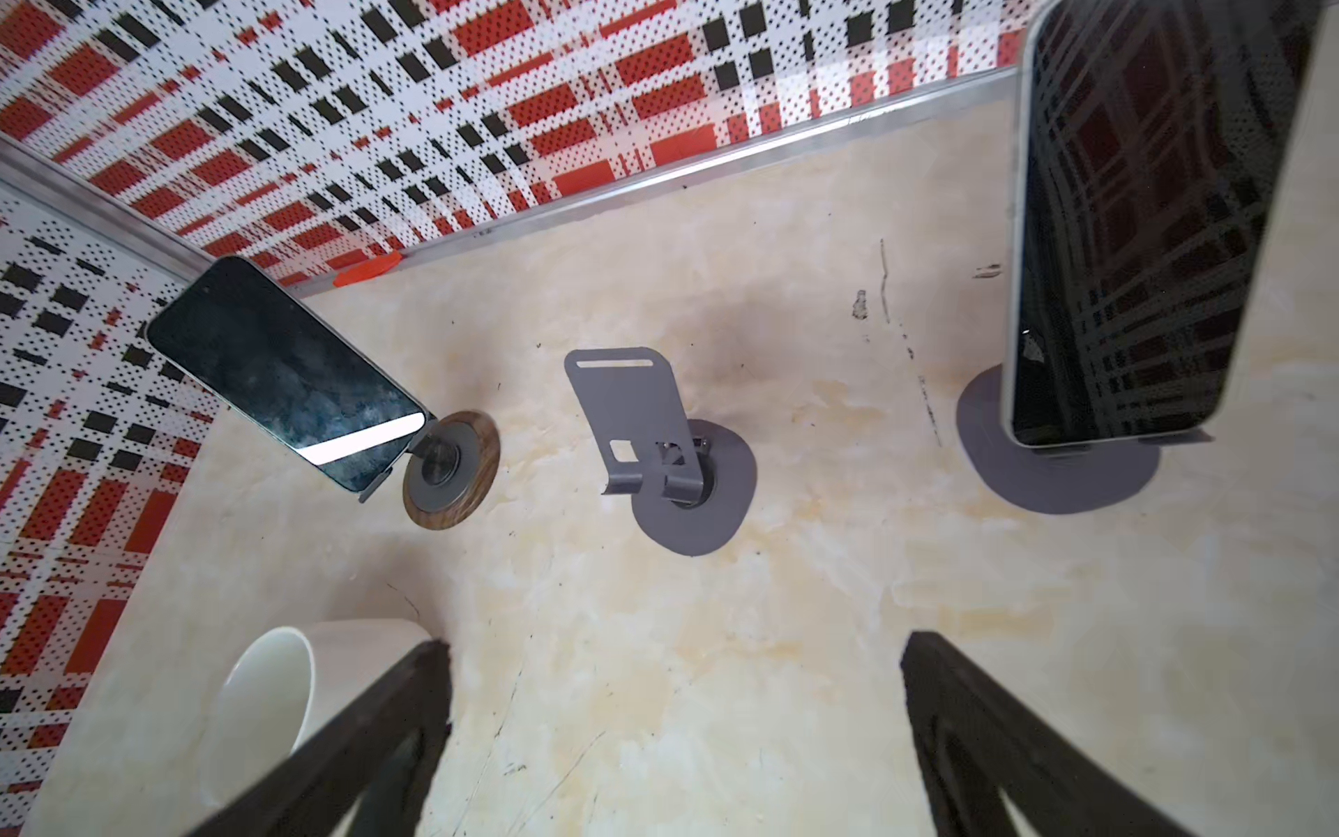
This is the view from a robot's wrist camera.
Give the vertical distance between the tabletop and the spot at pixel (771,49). 3.9 centimeters.
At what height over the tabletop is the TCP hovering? 18.2 centimeters.
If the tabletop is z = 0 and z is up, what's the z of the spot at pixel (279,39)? 18.9 centimeters.
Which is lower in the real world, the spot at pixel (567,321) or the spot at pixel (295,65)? The spot at pixel (567,321).
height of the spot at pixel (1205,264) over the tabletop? 10.6 centimeters.
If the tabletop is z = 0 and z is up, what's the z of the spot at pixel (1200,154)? 13.5 centimeters.
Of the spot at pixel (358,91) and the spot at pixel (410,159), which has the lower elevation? The spot at pixel (410,159).
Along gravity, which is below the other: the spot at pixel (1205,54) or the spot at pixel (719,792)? The spot at pixel (719,792).
